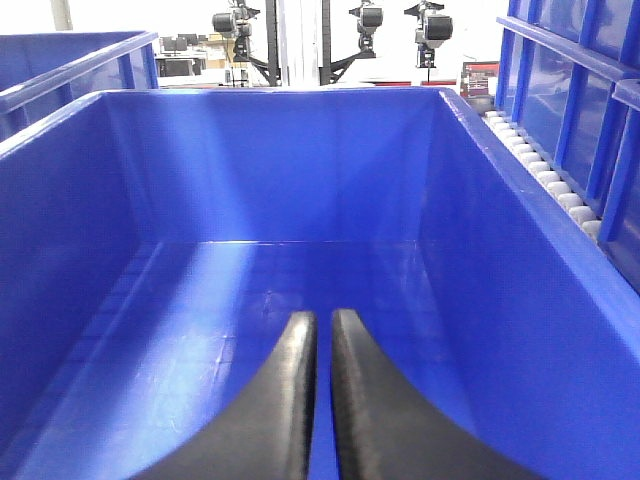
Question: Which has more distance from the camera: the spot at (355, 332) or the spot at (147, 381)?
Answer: The spot at (147, 381)

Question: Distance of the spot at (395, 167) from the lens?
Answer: 19.8 inches

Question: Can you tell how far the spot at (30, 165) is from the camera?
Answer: 14.1 inches

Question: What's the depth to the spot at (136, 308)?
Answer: 17.8 inches

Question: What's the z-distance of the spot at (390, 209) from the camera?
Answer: 20.7 inches

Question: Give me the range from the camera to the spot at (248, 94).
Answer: 18.7 inches

